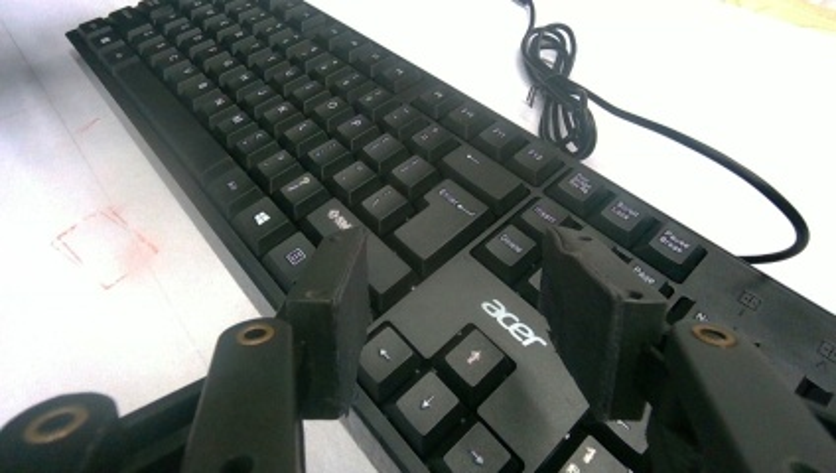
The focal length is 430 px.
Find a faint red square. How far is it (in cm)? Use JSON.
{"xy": [99, 243], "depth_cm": 18.0}
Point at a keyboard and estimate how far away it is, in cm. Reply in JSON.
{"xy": [314, 140], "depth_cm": 18.6}
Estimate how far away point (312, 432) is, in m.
0.132
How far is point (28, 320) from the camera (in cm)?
15.9
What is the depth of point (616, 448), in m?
0.112
